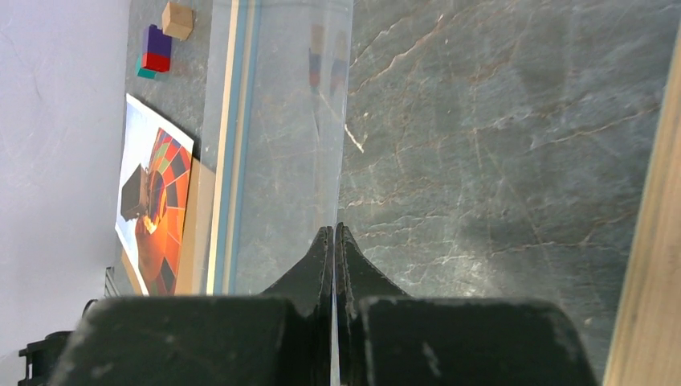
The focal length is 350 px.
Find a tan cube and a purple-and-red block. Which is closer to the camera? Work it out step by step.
Tan cube: at (178, 15), depth ≈ 44.5 cm
Purple-and-red block: at (156, 42), depth ≈ 51.1 cm
Comparison: 44.5 < 51.1
Closer to the camera: tan cube
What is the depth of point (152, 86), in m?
0.595
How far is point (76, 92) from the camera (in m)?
0.764
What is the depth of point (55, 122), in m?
0.751
